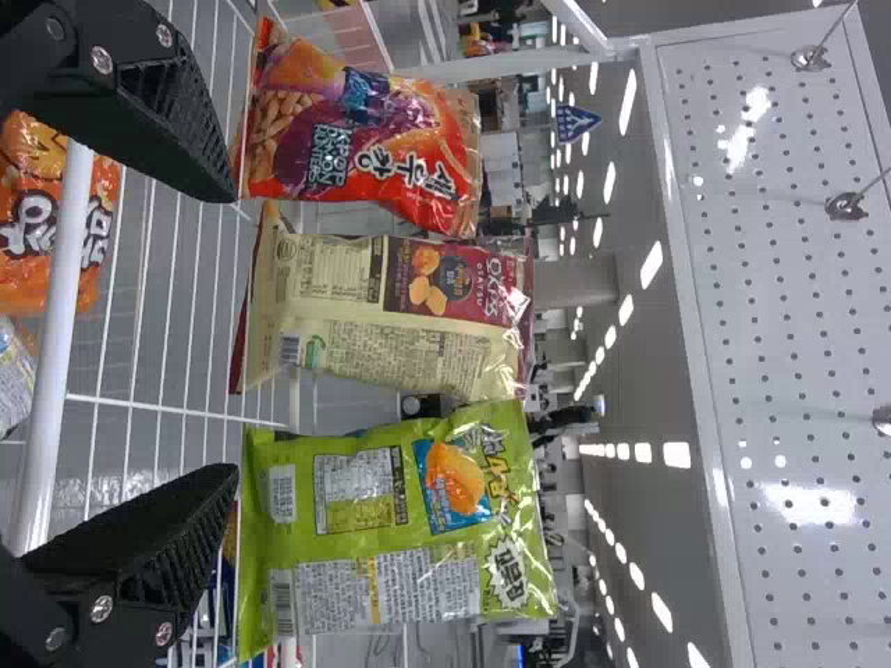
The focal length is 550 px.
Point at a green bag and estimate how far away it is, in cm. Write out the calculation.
Pixel: (397, 529)
Edges: (241, 544), (539, 506)
Size in pixels = √((539 − 241)² + (544 − 506)²) = 300 px
True size ≈ 22.4 cm
Distance from the camera = focal length × true size ÷ size in pixels = 550 × 22.4 ÷ 300 = 41.1 cm
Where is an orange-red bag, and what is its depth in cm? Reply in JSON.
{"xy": [364, 137], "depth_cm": 45.1}
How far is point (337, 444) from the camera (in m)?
0.410
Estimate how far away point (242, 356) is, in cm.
43.3
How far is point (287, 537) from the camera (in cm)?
38.5
